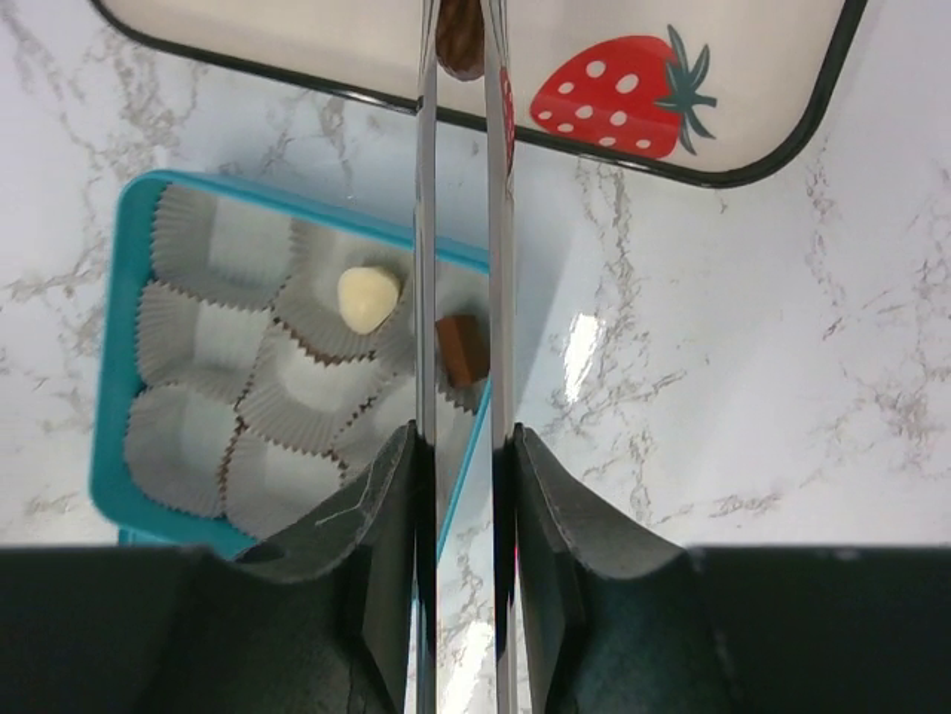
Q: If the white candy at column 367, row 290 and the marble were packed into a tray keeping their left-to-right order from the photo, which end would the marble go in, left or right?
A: right
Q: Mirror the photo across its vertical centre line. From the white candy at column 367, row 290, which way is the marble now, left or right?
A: left
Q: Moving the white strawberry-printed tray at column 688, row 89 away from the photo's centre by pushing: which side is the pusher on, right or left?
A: left
